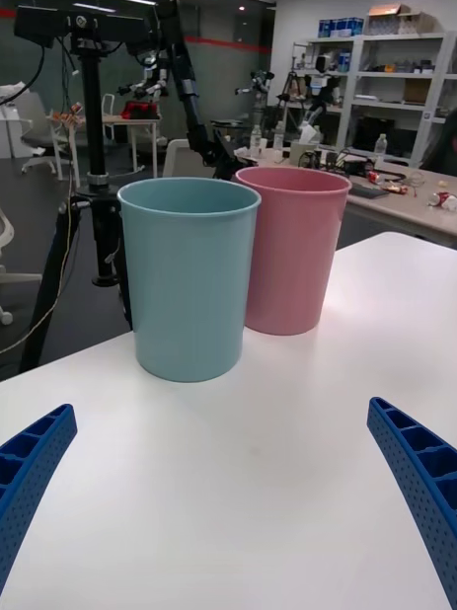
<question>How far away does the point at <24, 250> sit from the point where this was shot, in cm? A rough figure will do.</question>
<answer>286 cm.</answer>
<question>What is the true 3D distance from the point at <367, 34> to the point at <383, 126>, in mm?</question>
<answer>1463 mm.</answer>
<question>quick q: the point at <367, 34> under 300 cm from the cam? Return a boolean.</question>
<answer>False</answer>
